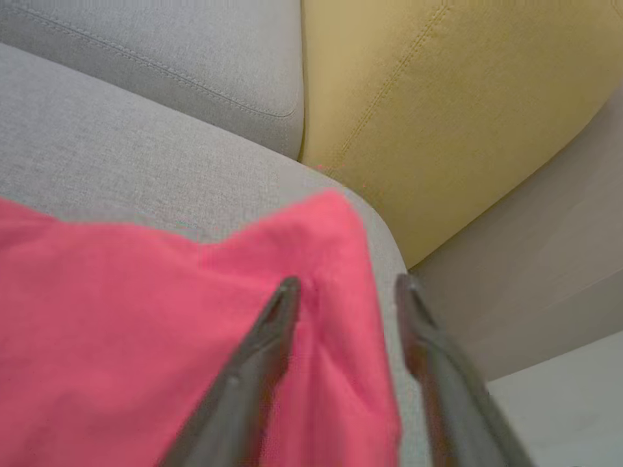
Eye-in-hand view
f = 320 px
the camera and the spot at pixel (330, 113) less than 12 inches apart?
no
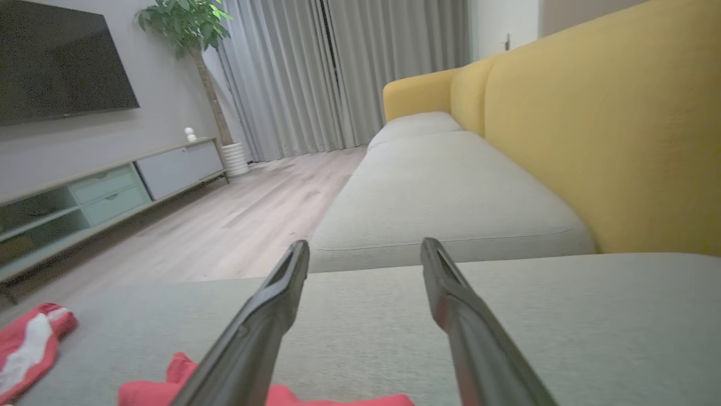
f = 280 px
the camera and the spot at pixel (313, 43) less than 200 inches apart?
yes
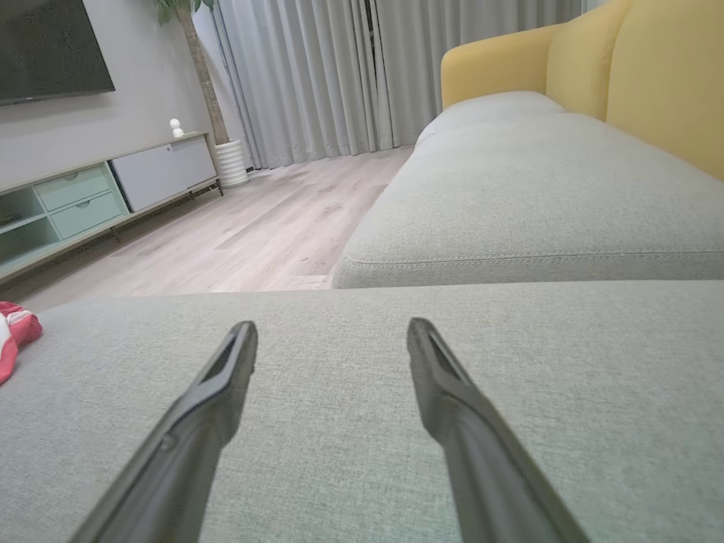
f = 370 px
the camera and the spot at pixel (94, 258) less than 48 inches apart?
no
